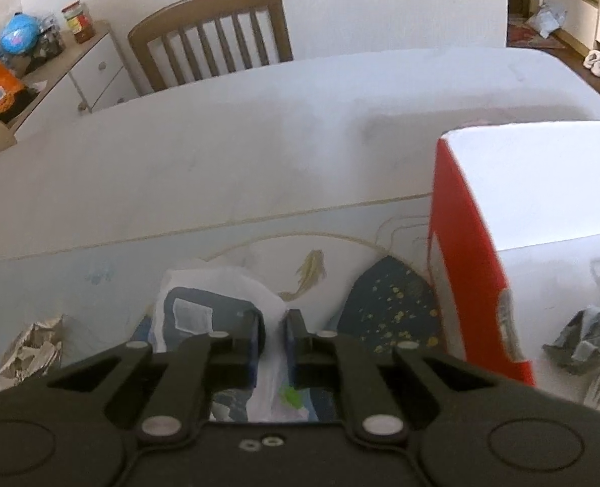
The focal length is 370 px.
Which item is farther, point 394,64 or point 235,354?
point 394,64

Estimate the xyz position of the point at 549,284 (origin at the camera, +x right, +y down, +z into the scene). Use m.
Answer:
(0.165, 0.028, 0.207)

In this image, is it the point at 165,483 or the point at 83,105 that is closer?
the point at 165,483

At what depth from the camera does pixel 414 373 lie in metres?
0.075

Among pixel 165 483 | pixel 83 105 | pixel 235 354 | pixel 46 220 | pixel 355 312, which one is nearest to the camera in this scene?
pixel 165 483

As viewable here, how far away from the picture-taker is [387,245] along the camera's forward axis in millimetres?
257

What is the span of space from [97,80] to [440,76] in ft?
2.806

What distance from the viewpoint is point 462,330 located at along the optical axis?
164 mm

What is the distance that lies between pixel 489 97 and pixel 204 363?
1.293 ft

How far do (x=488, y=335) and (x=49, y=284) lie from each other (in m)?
0.348

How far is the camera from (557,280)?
8.13 inches

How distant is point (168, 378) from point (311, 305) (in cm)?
17.2

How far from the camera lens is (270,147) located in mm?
350

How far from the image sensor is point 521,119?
318 millimetres

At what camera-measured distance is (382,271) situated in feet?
0.805

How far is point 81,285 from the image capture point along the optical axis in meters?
0.286

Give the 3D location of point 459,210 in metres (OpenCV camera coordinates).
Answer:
(0.070, -0.014, 0.155)

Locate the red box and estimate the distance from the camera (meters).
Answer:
(473, 284), 0.144 meters
